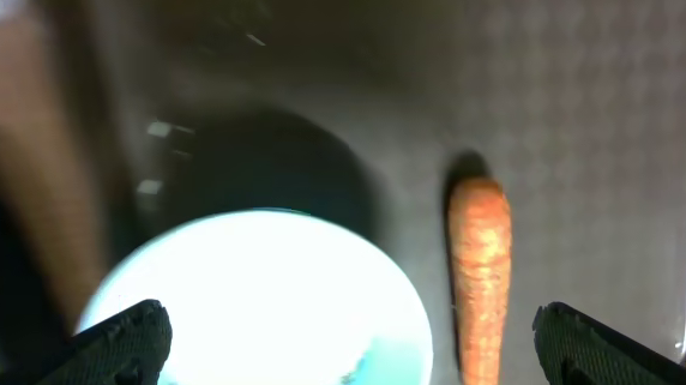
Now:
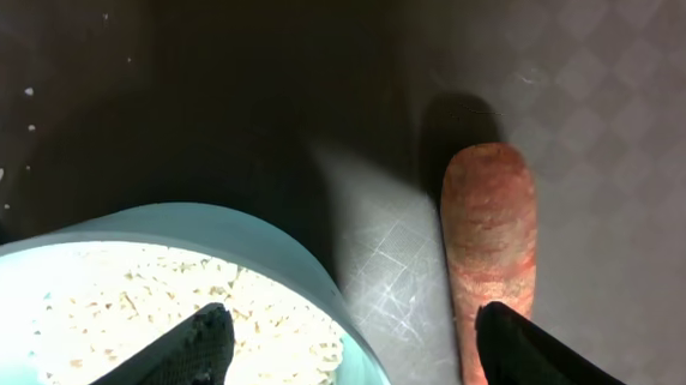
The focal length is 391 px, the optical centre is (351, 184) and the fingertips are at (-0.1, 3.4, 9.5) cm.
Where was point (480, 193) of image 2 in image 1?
[475, 207]
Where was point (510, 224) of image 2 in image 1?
[495, 228]
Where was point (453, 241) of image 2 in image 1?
[457, 240]
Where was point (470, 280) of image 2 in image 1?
[468, 266]
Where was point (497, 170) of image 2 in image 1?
[485, 193]
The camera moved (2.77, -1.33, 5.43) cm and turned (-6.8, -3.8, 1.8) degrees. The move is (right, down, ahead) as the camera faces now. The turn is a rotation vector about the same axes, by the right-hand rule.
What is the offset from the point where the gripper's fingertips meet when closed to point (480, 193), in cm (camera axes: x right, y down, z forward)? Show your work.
In image 1: (475, 207)
Lens distortion: small
Corrected for the turn = (475, 207) rotated by (6.8, 3.8, -1.8) degrees = (504, 156)
Parallax in y = 156 − 193 = -37 px
Pixels from centre = 156 − 184 = -28 px
Depth = (focal length × move down − pixels from centre × move ahead) / parallax = (391 × (-1.33) − (-28) × 5.43) / (-37) = (-520.03 − (-152.04)) / (-37) = -367.99 / (-37) = 9.9 cm
Right of the camera = (x − centre x) × depth / focal length = (480 − 351) × 9.9 / 391 = 3.3 cm
Down from the camera = (y − centre y) × depth / focal length = (193 − 184) × 9.9 / 391 = 0.2 cm
From the fingertips = (right, down, depth) − fingertips = (3.3, 0.2, 9.9) − (-0.1, 3.4, 9.5) = (3.4, -3.2, 0.4) cm
Is that point where the fingertips would close? no
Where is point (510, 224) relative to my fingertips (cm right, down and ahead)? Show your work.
In image 1: (495, 228)
Lens distortion: small
Corrected for the turn = (495, 228) rotated by (6.8, 3.8, -1.8) degrees = (525, 177)
Parallax in y = 177 − 224 = -47 px
Pixels from centre = 177 − 184 = -7 px
Depth = (focal length × move down − pixels from centre × move ahead) / parallax = (391 × (-1.33) − (-7) × 5.43) / (-47) = (-520.03 − (-38.01)) / (-47) = -482.02 / (-47) = 10.3 cm
Right of the camera = (x − centre x) × depth / focal length = (510 − 351) × 10.3 / 391 = 4.2 cm
Down from the camera = (y − centre y) × depth / focal length = (224 − 184) × 10.3 / 391 = 1.1 cm
From the fingertips = (right, down, depth) − fingertips = (4.2, 1.1, 10.3) − (-0.1, 3.4, 9.5) = (4.3, -2.3, 0.8) cm
Is that point where the fingertips would close? no
